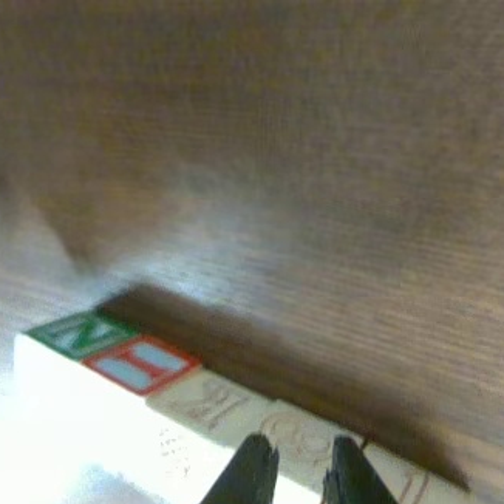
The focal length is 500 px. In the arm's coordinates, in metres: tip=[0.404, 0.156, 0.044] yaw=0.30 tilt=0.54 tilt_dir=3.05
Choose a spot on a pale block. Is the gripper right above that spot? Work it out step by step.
Pale block: pixel (433, 501)
Spot straight below the gripper: (389, 366)
Gap right in the picture ≈ 0.017 m
Gap up in the picture ≈ -0.033 m
Picture right, in the arm's axes = (cos(yaw), sin(yaw)) = (cos(0.30), sin(0.30)) = (0.955, 0.296)
Picture up, in the arm's axes = (-sin(yaw), cos(yaw)) = (-0.296, 0.955)
Move = gap right × picture right + gap up × picture up = 0.017 × (0.955, 0.296) + (-0.033) × (-0.296, 0.955) = (0.026, -0.026) m
New position = tip + move = (0.404, 0.156) + (0.026, -0.026) = (0.430, 0.130) m
Distance to move = √(0.026² + (-0.026)²) = 0.037 m
Lined up (within 0.02 m)? 0.037 ≥ 0.02, so no
